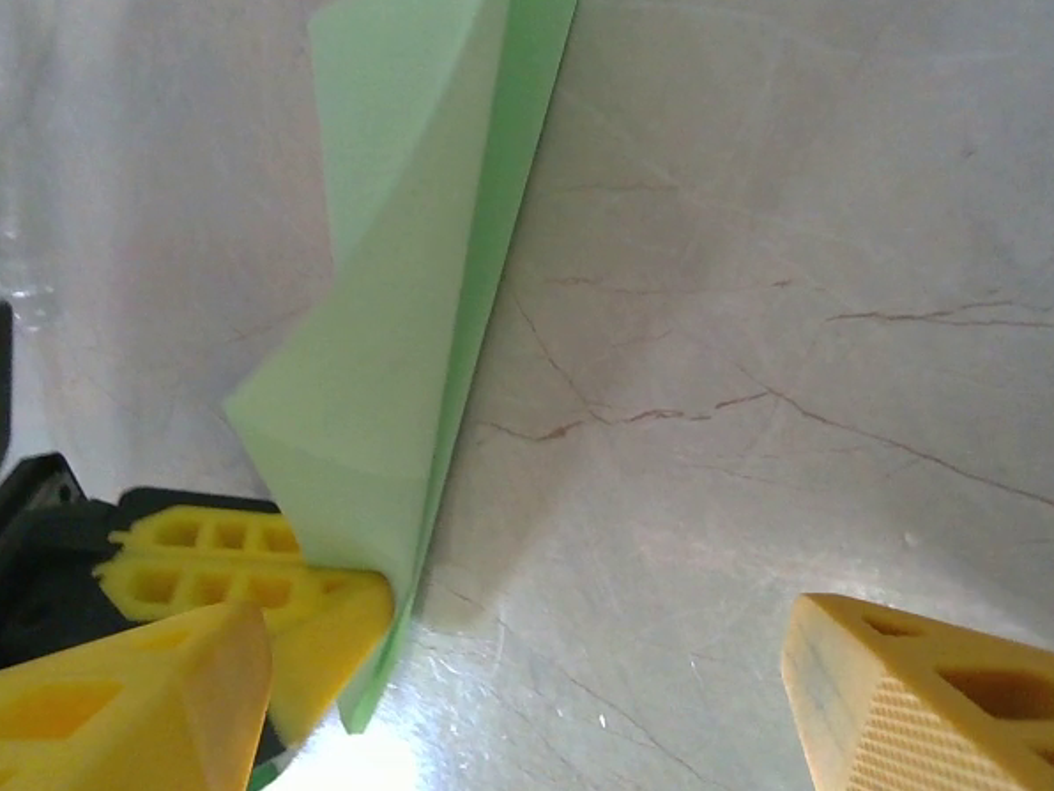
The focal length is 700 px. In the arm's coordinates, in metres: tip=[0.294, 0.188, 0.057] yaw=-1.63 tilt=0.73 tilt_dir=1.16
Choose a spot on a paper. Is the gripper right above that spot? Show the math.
Paper: at (437, 62)
Going straight down, the gripper lands at: (685, 521)
Error right in the picture ≈ -0.055 m
Error up in the picture ≈ 0.086 m
Picture right, in the arm's axes = (cos(yaw), sin(yaw)) = (cos(-1.63), sin(-1.63)) = (-0.059, -0.998)
Picture up, in the arm's axes = (-sin(yaw), cos(yaw)) = (0.998, -0.059)
Move = error right × picture right + error up × picture up = -0.055 × (-0.059, -0.998) + 0.086 × (0.998, -0.059) = (0.089, 0.050) m
Target = tip + move = (0.294, 0.188) + (0.089, 0.050) = (0.383, 0.238) m
Distance to move = √(0.089² + 0.050²) = 0.102 m
Lined up (within 0.02 m)? 0.102 ≥ 0.02, so no
